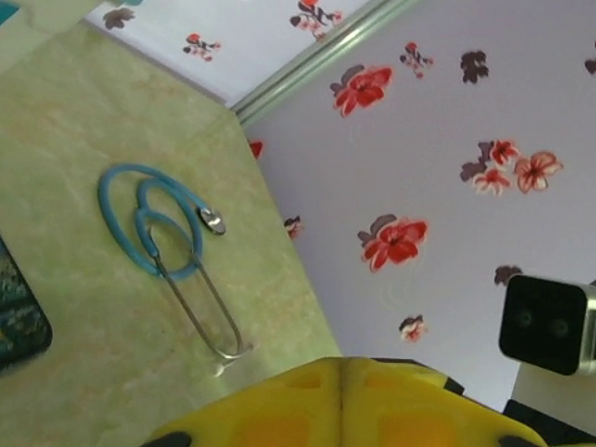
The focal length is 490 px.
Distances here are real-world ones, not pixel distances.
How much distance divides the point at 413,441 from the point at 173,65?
0.80m

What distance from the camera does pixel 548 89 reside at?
70.8cm

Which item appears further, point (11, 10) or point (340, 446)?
point (11, 10)

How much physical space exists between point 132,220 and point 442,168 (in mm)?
484

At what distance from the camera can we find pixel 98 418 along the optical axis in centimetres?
36.4

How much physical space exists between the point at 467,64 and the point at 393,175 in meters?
0.22

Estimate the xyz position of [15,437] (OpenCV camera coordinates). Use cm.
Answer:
(-16.8, 12.8, 31.4)

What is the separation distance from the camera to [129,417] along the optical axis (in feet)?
1.26

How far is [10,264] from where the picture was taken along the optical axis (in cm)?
26.7

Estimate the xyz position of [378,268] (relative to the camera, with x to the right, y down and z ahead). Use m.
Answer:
(0.131, 0.072, 0.800)

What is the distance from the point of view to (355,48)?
869 millimetres

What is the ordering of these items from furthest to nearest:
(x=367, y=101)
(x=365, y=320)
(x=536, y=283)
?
(x=367, y=101) > (x=365, y=320) > (x=536, y=283)

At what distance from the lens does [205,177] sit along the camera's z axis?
682 millimetres

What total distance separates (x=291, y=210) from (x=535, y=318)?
0.68 meters

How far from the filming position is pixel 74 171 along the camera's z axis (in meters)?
0.48

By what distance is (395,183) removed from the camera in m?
0.80

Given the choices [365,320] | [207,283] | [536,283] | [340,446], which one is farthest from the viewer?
[365,320]

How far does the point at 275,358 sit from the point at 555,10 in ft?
2.15

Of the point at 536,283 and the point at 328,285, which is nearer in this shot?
the point at 536,283

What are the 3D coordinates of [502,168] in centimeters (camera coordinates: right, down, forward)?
(31.3, -8.3, 72.8)

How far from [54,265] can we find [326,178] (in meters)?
0.54

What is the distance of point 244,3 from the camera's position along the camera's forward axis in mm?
731

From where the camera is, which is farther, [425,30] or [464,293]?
[425,30]
